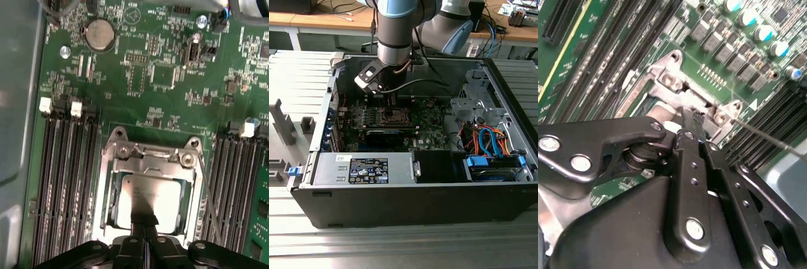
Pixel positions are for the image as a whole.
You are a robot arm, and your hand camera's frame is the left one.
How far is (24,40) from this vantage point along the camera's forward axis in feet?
0.45

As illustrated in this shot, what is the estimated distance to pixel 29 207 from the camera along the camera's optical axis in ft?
0.53

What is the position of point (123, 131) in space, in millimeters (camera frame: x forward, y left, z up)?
(161, 8, 2)

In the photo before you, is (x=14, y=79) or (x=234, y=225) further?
(x=234, y=225)

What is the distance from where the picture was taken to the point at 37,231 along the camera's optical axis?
0.532ft

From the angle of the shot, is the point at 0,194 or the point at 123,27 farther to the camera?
the point at 123,27

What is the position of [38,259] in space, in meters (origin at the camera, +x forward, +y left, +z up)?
(0.163, 0.072, -0.095)

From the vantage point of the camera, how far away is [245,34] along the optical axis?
0.16 m

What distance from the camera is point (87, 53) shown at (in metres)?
0.16

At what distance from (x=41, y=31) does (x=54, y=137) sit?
76 millimetres

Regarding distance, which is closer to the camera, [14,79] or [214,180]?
[14,79]

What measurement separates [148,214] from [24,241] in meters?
0.10

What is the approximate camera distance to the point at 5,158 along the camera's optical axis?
133mm

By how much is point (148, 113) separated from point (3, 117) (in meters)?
0.09

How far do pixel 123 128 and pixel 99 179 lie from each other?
41 mm

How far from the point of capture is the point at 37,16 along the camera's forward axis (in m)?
0.15

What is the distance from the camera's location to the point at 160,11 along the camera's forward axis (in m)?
0.16
